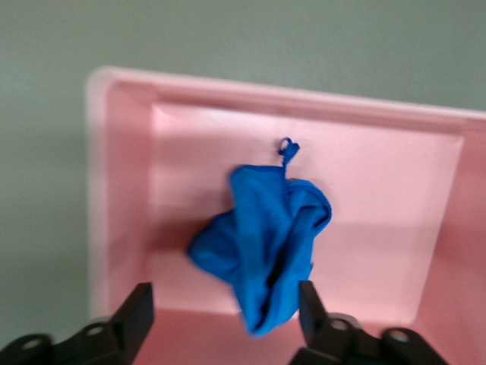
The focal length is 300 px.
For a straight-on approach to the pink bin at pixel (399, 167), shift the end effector 16.4 cm right and 6.1 cm up.
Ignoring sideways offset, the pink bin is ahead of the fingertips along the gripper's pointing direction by 13.0 cm.
